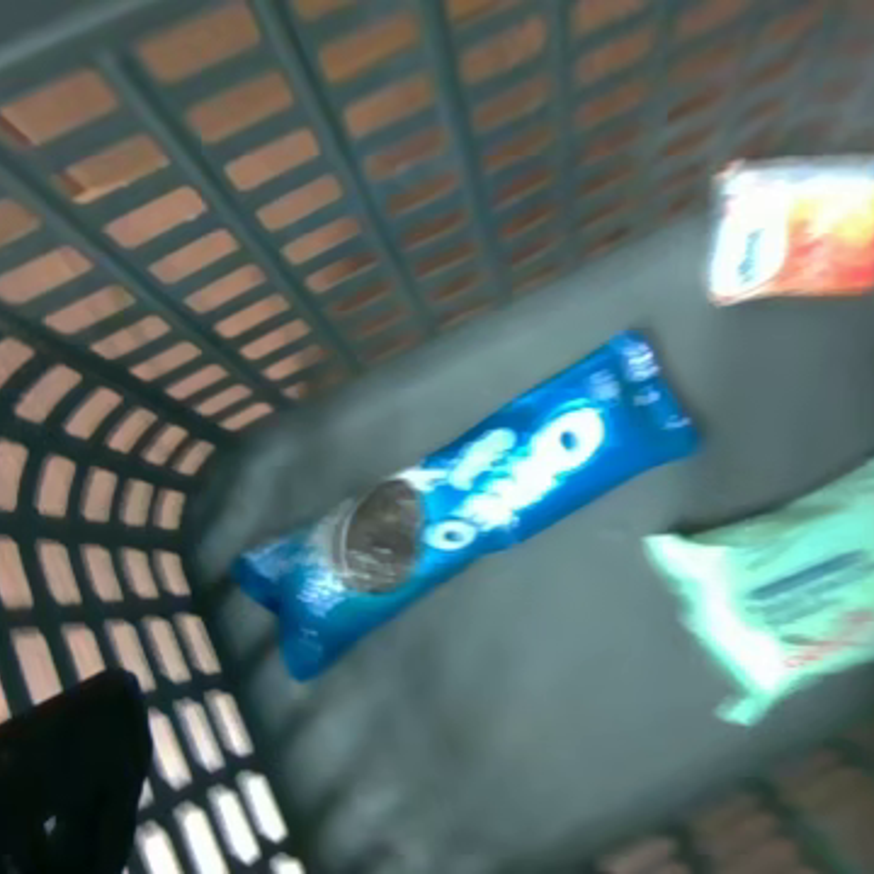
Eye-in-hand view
Input: Is the mint-green packet at (831,596) neither right of the centre nor in the exact middle of the photo?
Output: no
Input: To slide the Oreo pack until it touches the mint-green packet at (831,596), which way, right or left, must the Oreo pack be pushed as seen in the image?
Output: right
Input: Suppose I flip the picture like a mirror. Where does the orange sachet at (809,229) land relative to the Oreo pack: left or right?
Output: left
Input: If you cropped rows off the top of the photo one at a time, which of the orange sachet at (809,229) or the Oreo pack would disappear first?
Output: the orange sachet
Input: Which side of the photo, bottom or top, should a crop start from so that the Oreo pack disappears before the orange sachet at (809,229)?
Output: bottom
